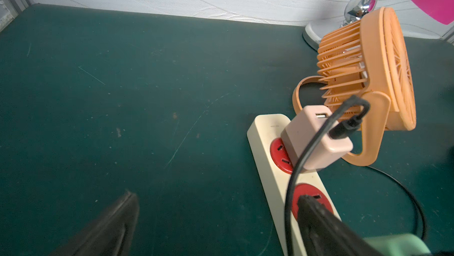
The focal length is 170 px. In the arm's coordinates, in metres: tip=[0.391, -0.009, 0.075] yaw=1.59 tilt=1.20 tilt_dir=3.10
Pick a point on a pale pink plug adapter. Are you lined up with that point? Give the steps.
Pale pink plug adapter: at (297, 134)
Going straight down, the gripper lands at: (206, 224)
Error right in the image ≈ 0.071 m
Error up in the image ≈ 0.056 m
Image right, in the arm's axes = (cos(yaw), sin(yaw)) = (cos(1.59), sin(1.59)) = (-0.019, 1.000)
Image up, in the arm's axes = (-sin(yaw), cos(yaw)) = (-1.000, -0.019)
Move = error right × image right + error up × image up = 0.071 × (-0.019, 1.000) + 0.056 × (-1.000, -0.019) = (-0.057, 0.070) m
Target = tip + move = (0.391, -0.009) + (-0.057, 0.070) = (0.334, 0.061) m
Distance to move = √((-0.057)² + 0.070²) = 0.090 m
Lined up (within 0.02 m)? 0.090 ≥ 0.02, so no
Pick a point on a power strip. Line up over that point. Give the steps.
Power strip: at (267, 126)
Going straight down, the gripper lands at: (206, 224)
Error right in the image ≈ 0.060 m
Error up in the image ≈ 0.081 m
Image right, in the arm's axes = (cos(yaw), sin(yaw)) = (cos(1.59), sin(1.59)) = (-0.019, 1.000)
Image up, in the arm's axes = (-sin(yaw), cos(yaw)) = (-1.000, -0.019)
Move = error right × image right + error up × image up = 0.060 × (-0.019, 1.000) + 0.081 × (-1.000, -0.019) = (-0.082, 0.058) m
Target = tip + move = (0.391, -0.009) + (-0.082, 0.058) = (0.309, 0.049) m
Distance to move = √((-0.082)² + 0.058²) = 0.100 m
Already lined up (within 0.02 m)? 0.100 ≥ 0.02, so no
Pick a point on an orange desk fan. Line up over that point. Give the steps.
Orange desk fan: at (362, 64)
Going straight down, the gripper lands at: (206, 224)
Error right in the image ≈ 0.138 m
Error up in the image ≈ 0.112 m
Image right, in the arm's axes = (cos(yaw), sin(yaw)) = (cos(1.59), sin(1.59)) = (-0.019, 1.000)
Image up, in the arm's axes = (-sin(yaw), cos(yaw)) = (-1.000, -0.019)
Move = error right × image right + error up × image up = 0.138 × (-0.019, 1.000) + 0.112 × (-1.000, -0.019) = (-0.115, 0.136) m
Target = tip + move = (0.391, -0.009) + (-0.115, 0.136) = (0.276, 0.127) m
Distance to move = √((-0.115)² + 0.136²) = 0.178 m
Already lined up (within 0.02 m)? 0.178 ≥ 0.02, so no
